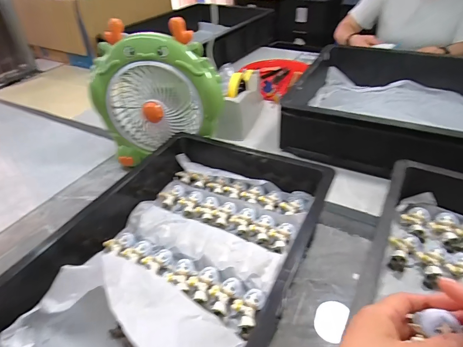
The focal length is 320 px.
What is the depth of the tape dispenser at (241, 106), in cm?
75.8
